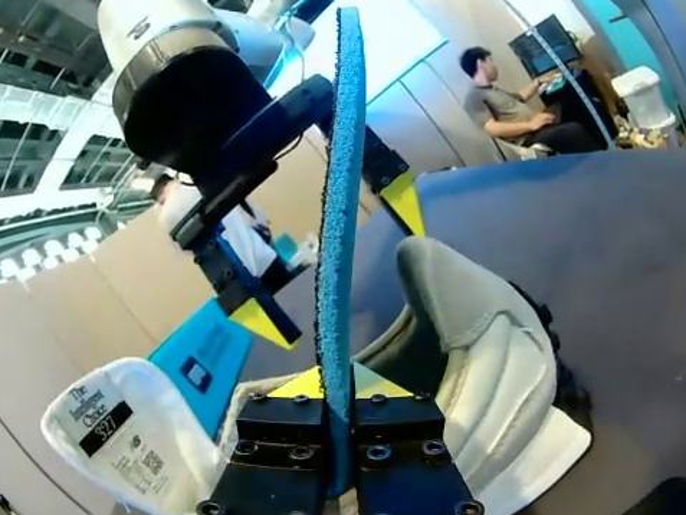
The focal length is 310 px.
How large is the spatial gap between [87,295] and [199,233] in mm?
2503

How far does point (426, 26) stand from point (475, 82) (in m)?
0.50

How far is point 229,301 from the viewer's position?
16.0 centimetres

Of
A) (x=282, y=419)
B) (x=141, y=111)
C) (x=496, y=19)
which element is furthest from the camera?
(x=496, y=19)

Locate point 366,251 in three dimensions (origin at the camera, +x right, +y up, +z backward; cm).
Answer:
(5.0, 1.4, -66.3)

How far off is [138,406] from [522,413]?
0.17 metres

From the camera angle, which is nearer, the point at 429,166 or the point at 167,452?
the point at 167,452

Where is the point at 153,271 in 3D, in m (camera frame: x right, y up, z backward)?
(-1.651, -0.130, -2.284)

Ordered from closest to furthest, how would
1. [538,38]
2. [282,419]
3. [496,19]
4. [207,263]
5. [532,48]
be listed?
[282,419], [207,263], [538,38], [532,48], [496,19]

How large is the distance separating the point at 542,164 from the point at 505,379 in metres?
0.41

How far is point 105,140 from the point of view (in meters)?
4.14

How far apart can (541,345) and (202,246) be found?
0.18 metres

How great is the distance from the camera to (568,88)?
1402mm

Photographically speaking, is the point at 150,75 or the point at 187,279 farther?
the point at 187,279

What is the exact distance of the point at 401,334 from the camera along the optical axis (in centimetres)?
13.7

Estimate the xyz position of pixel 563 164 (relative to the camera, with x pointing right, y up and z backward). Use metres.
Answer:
(0.296, 0.122, -0.316)

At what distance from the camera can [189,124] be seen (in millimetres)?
121

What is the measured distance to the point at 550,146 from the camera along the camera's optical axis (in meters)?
1.27

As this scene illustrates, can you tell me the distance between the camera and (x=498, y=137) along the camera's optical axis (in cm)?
155.1

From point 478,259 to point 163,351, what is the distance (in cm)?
45.3

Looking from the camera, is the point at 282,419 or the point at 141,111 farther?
the point at 141,111

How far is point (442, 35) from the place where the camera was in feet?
4.15

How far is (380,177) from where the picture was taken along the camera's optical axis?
146 millimetres
